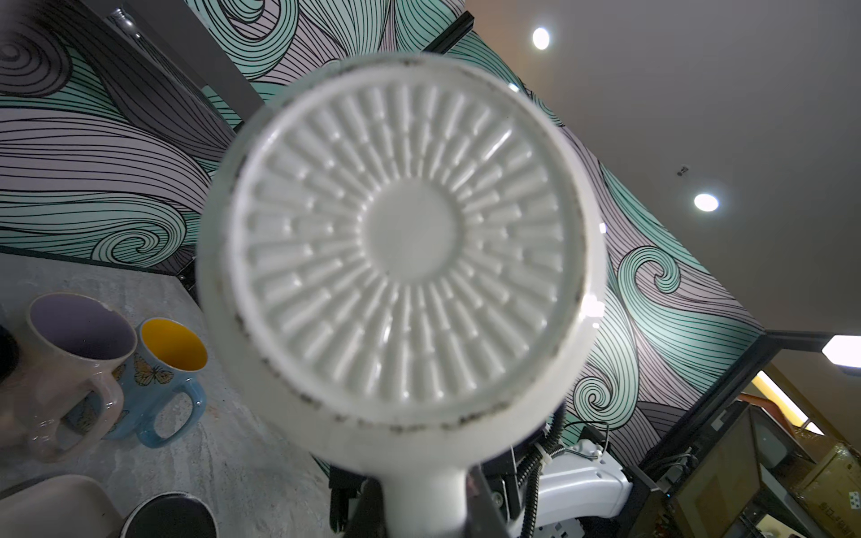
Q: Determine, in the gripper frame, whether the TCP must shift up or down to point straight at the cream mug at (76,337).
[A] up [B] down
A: [B] down
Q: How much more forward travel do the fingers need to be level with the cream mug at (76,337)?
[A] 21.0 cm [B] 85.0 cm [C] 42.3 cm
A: [A] 21.0 cm
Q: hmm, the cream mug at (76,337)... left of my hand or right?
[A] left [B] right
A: [A] left
